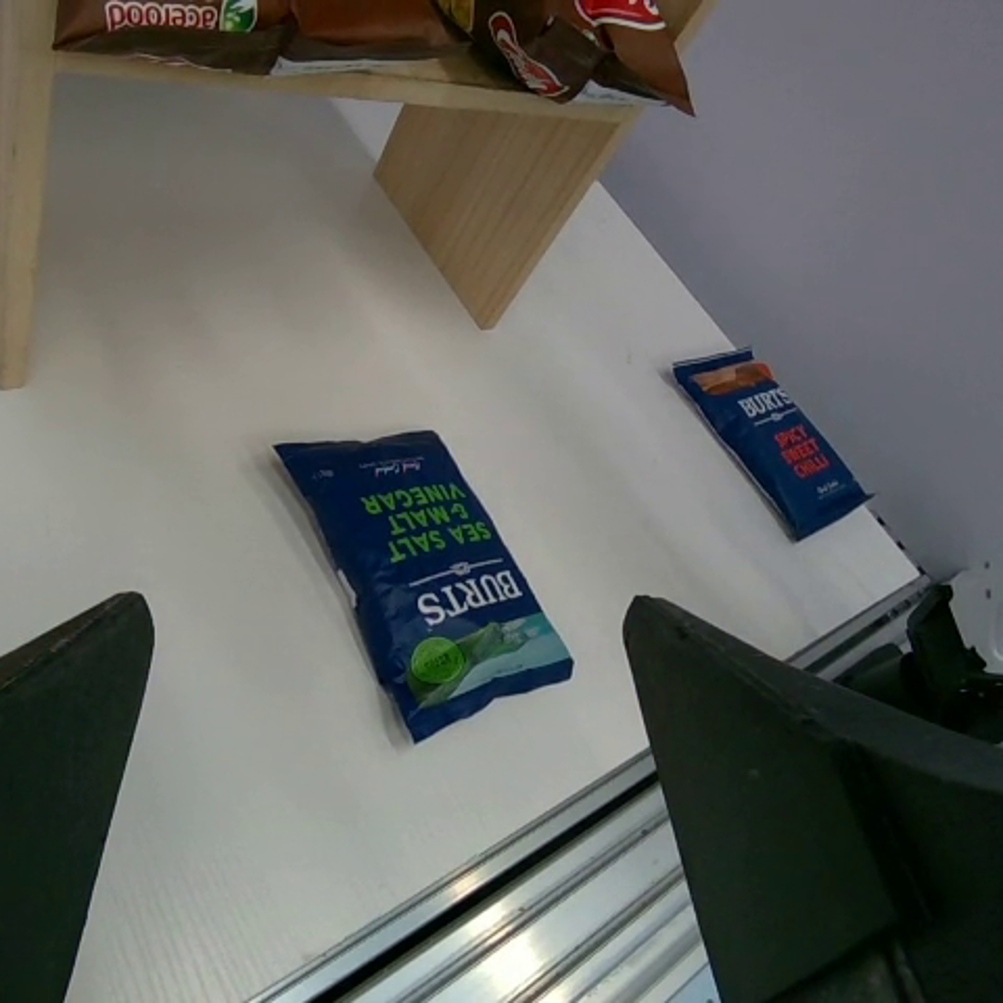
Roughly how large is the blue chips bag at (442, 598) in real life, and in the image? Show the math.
True span ≈ 18.1 cm
Edges: (373, 442), (489, 703)
Span in the image = √((489 − 373)² + (703 − 442)²) = 286 px
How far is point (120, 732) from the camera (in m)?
0.132
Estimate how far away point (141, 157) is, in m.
0.638
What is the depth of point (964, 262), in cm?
74.6
